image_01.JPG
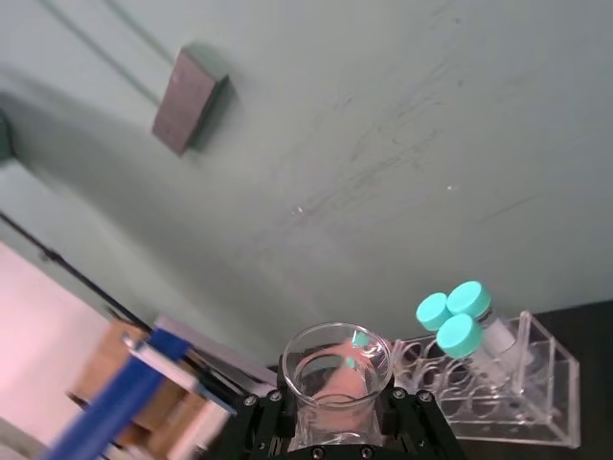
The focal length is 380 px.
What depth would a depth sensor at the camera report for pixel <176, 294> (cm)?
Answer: approximately 164 centimetres
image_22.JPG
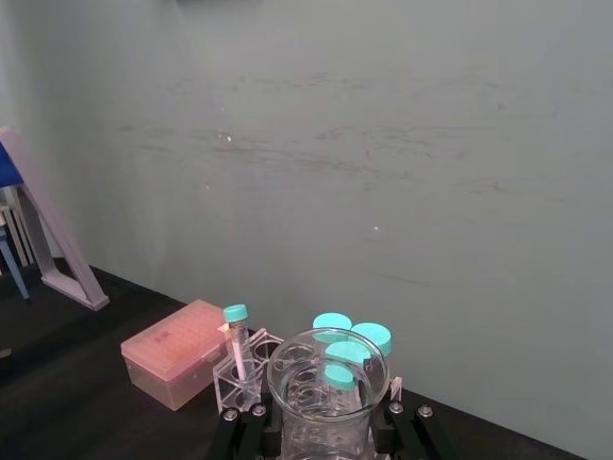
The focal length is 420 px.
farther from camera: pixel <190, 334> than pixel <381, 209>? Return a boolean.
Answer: false
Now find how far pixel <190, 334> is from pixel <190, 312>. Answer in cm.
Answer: approximately 5 centimetres
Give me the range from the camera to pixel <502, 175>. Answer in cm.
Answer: approximately 60 centimetres
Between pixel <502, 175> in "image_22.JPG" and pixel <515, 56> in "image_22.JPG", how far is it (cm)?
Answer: approximately 16 centimetres
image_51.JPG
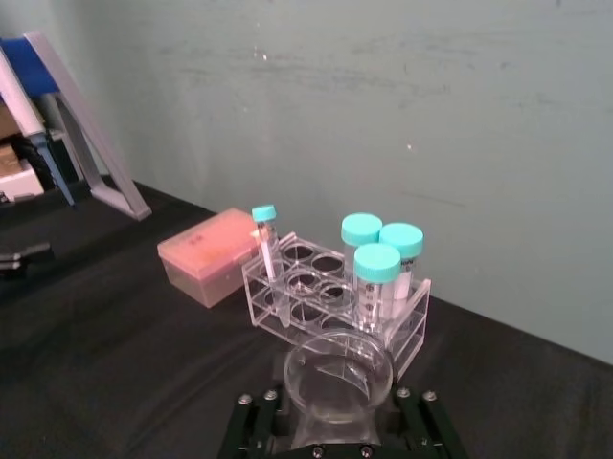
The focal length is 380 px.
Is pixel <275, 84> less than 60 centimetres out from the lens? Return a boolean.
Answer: false
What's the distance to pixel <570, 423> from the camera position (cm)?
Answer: approximately 29 centimetres
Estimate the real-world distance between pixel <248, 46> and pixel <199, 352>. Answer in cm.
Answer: approximately 65 centimetres
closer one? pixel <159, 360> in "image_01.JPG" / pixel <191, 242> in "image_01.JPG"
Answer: pixel <159, 360> in "image_01.JPG"
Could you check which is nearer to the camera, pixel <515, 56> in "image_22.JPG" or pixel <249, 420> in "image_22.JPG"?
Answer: pixel <249, 420> in "image_22.JPG"
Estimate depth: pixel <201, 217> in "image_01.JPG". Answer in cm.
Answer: approximately 114 centimetres
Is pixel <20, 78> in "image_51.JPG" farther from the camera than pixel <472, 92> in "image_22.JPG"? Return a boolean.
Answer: false
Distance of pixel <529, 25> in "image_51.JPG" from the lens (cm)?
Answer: approximately 48 centimetres
